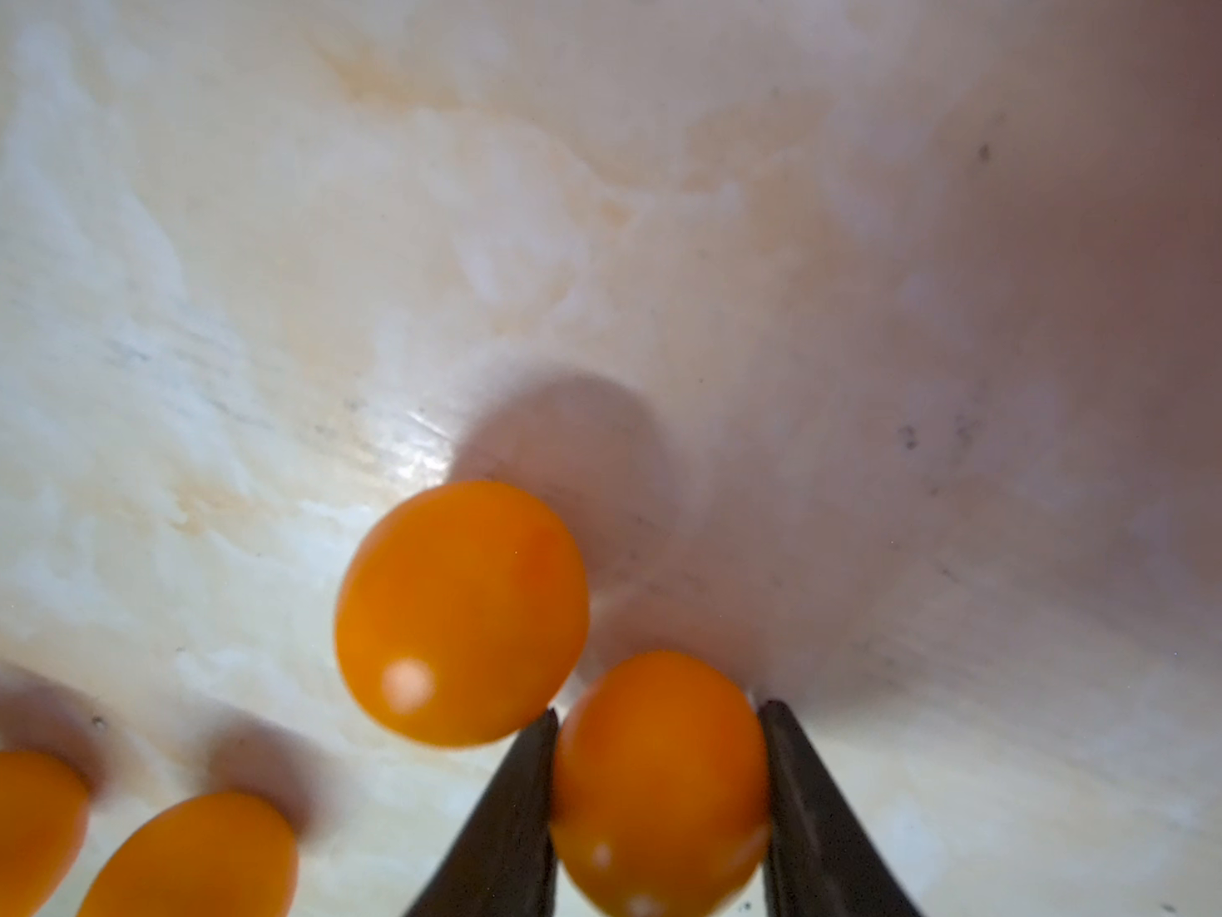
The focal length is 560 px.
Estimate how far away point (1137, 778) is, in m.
0.095
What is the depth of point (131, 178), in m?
0.079
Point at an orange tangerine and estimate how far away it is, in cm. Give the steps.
Position in the image: (662, 786)
Edges: (552, 794), (768, 788)
Size in the image = sqrt((768 - 552)^2 + (794 - 788)^2) = 216 px
Real size: about 2.9 cm
Depth = focal length * real size / size in the image = 560 * 2.9 / 216 = 7.5 cm
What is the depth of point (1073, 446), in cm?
7.8
